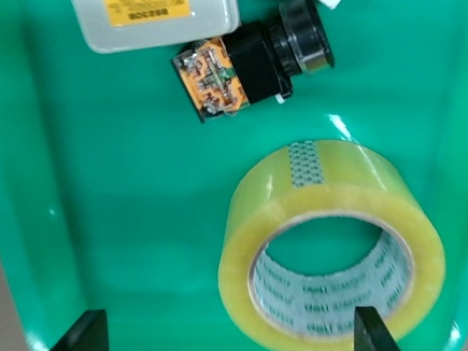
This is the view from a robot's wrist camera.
Q: How far to the side of the end effector does the tape at (297, 314) lie?
A) right by 0.032 meters
B) left by 0.032 meters
A: A) right by 0.032 meters
Q: Which way, and how far, should the hand shift sideways to be centered on the green tray at (107, 185)?
A) left by 0.076 meters
B) right by 0.076 meters
A: A) left by 0.076 meters
Q: Along the gripper's pointing direction, how far is the fingertip plane from the tape at (297, 314)?
A) 0.142 meters
B) 0.298 meters
C) 0.067 meters
D) 0.032 meters
A: C) 0.067 meters
Q: How far ahead of your fingertips is the green tray at (107, 185), counting only the way the gripper faces?
A) 0.033 meters
B) 0.050 meters
C) 0.075 meters
A: C) 0.075 meters
